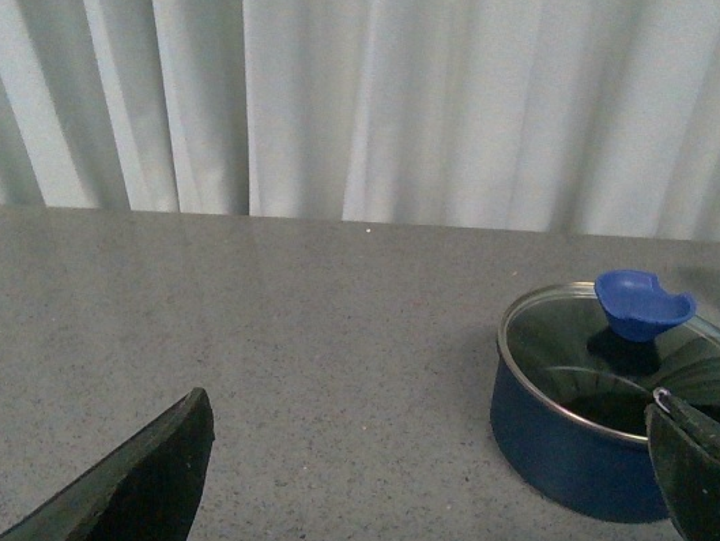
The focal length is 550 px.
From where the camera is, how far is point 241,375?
1.553ft

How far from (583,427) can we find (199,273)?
0.467m

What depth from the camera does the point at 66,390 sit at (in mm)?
459

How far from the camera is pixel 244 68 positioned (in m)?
0.678

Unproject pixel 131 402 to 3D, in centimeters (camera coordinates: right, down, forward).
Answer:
(-18.7, 10.8, 44.4)

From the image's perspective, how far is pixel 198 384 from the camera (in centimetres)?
46.1

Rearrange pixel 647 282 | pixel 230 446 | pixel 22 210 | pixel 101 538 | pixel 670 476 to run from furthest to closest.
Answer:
pixel 22 210, pixel 230 446, pixel 647 282, pixel 670 476, pixel 101 538

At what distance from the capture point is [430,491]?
364 millimetres

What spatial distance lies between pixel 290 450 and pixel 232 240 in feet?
1.241

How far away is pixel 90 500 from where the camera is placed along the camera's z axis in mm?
70

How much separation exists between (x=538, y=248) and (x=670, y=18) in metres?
0.287

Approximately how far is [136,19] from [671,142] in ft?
2.132

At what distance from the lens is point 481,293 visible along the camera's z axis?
1.951ft

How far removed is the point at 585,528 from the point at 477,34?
518mm

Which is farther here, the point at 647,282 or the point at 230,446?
the point at 230,446

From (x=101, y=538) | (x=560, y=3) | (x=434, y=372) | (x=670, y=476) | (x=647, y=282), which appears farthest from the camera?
(x=560, y=3)

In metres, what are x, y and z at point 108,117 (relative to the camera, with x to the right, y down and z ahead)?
(-0.326, -0.197, 0.719)

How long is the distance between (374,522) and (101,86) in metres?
0.628

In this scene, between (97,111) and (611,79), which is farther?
(97,111)

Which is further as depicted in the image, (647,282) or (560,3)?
(560,3)

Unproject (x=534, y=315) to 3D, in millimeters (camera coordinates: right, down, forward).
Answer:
(134, 35, 414)

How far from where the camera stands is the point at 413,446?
0.400 metres

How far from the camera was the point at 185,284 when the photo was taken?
61.5 cm
